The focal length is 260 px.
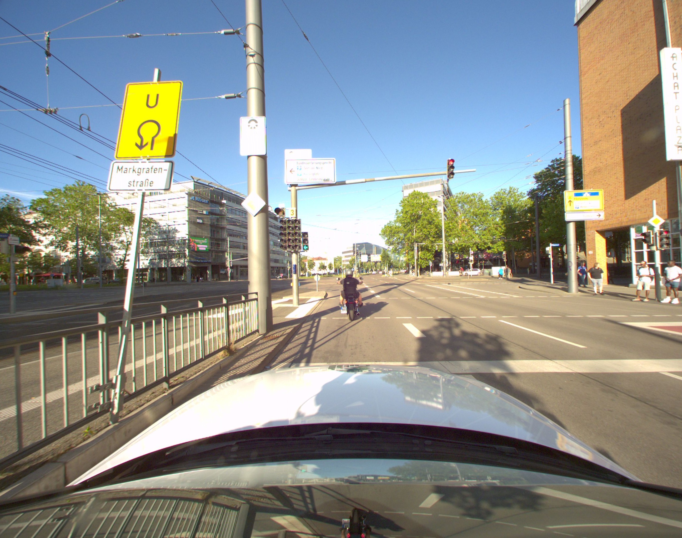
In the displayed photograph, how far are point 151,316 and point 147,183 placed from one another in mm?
8895

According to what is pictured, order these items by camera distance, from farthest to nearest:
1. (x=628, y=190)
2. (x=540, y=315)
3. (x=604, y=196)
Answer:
(x=604, y=196)
(x=628, y=190)
(x=540, y=315)

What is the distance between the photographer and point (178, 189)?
8.29 ft

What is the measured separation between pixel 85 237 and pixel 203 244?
2091cm

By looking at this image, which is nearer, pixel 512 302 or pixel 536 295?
pixel 512 302

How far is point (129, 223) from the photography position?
4888cm

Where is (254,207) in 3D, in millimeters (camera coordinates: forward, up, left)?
(5995, 1388, 2152)

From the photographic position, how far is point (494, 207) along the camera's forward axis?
63560 mm

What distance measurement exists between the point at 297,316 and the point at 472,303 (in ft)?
25.8

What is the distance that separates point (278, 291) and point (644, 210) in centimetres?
2385

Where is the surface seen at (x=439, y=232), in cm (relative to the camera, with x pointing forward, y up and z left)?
(6175, 843, -2265)

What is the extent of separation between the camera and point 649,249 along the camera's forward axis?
15.0 meters

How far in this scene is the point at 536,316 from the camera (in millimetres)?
8296

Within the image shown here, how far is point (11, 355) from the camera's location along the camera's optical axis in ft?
16.2

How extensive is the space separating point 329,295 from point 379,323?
8662 millimetres

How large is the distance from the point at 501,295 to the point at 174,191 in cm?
1624

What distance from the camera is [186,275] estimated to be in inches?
2429

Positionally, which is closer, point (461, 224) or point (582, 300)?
point (582, 300)

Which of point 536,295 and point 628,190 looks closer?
point 536,295

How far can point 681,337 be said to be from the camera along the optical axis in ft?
18.2

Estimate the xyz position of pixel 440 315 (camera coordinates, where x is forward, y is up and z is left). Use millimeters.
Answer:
(8404, -1579, -3112)

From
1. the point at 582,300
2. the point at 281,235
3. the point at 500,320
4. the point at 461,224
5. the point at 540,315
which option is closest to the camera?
the point at 500,320

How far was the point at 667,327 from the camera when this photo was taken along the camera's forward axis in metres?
6.45
